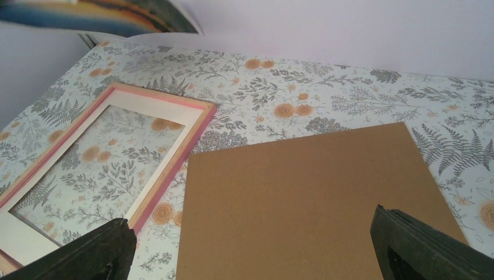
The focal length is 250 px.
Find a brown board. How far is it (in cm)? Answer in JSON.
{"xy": [283, 196], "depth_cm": 41.0}
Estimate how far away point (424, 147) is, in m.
0.413
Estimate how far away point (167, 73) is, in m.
0.677
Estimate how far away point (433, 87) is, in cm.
47.7
